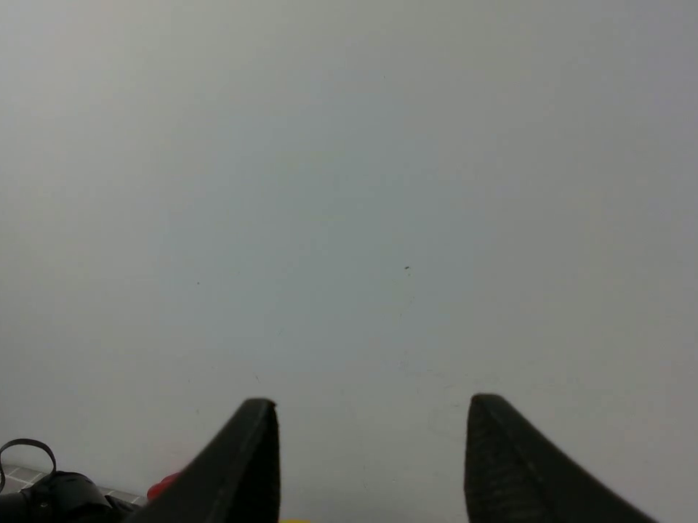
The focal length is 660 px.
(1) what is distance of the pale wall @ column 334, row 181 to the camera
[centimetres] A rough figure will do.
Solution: Approximately 65 cm.
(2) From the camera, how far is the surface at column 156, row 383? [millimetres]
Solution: Approximately 847 mm.
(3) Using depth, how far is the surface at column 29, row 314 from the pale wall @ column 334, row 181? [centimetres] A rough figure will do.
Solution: Approximately 49 cm.
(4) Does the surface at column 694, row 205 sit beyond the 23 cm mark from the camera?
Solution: Yes.
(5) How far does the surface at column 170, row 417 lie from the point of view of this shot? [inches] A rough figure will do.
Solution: Approximately 34 in.
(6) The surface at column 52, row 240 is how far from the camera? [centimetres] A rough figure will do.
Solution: Approximately 81 cm.
